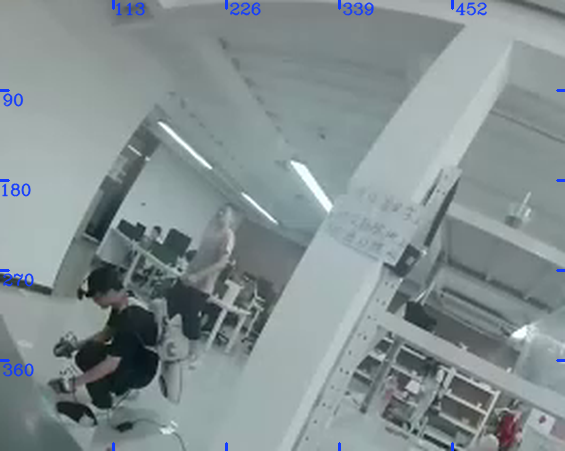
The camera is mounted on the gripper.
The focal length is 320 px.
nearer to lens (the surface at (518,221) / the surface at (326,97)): The surface at (518,221).
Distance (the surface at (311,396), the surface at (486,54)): 140 cm.
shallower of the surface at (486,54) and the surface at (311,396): The surface at (311,396).
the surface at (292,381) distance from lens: 88 cm.
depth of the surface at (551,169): 171 cm.
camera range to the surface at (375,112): 262 cm.
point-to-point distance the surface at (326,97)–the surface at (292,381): 255 cm.
